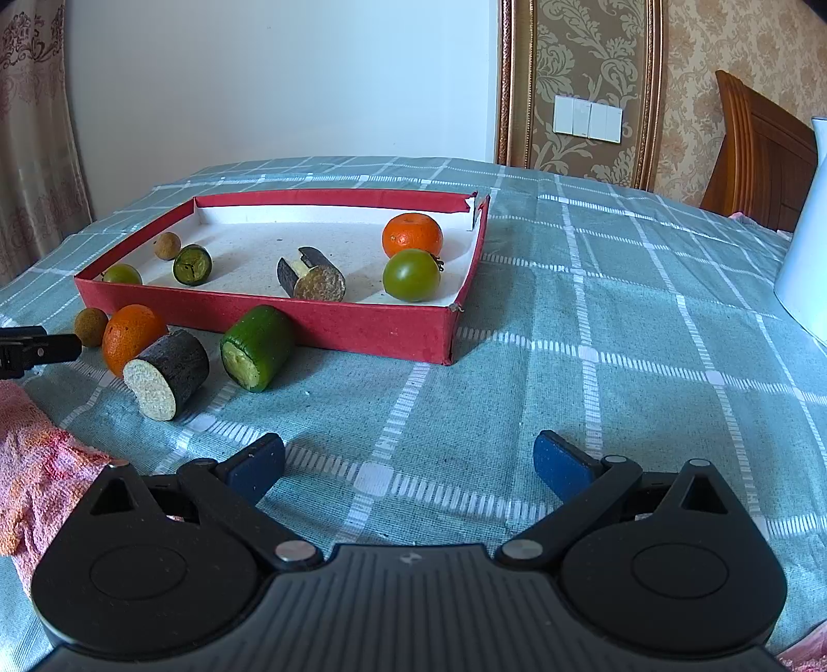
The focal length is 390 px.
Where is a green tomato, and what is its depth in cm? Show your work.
Location: (412, 271)
Opposite edges: (385, 266), (439, 284)
Size in pixels = √((439 − 385)² + (284 − 266)²) = 57 px
Actual size ≈ 3.4 cm
Distance from the camera = focal length × actual size ÷ size in pixels = 390 × 3.4 ÷ 57 = 23.3 cm
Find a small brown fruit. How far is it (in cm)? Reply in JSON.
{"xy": [90, 323], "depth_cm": 20.1}
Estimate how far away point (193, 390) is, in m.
0.168
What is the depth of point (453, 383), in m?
0.185
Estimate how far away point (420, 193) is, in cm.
32.3
